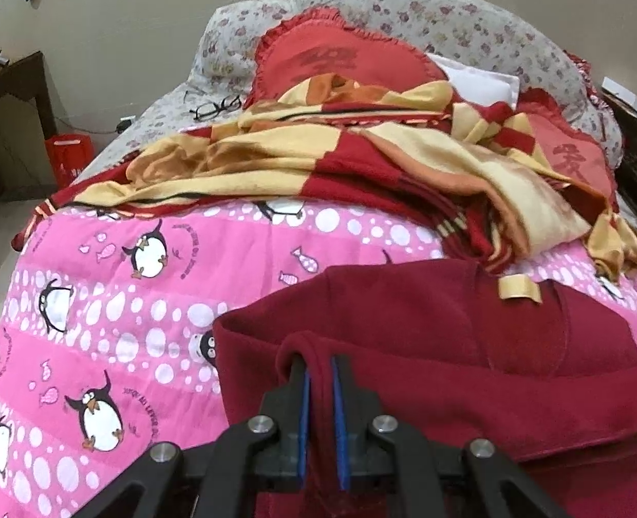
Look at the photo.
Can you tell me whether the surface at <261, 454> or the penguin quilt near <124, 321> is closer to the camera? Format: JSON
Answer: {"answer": "surface at <261, 454>"}
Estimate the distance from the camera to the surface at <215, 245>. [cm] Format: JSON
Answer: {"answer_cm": 22.8}
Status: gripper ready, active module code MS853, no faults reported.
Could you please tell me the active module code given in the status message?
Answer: The active module code is MS853.
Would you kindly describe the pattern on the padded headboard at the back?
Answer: It has a small floral pattern on a pale background.
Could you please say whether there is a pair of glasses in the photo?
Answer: Yes, a pair of dark-framed glasses is visible.
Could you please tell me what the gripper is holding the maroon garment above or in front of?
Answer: The maroon garment is in front of a bed, over its pink bedding.
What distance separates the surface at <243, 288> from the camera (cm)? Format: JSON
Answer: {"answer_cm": 21.2}
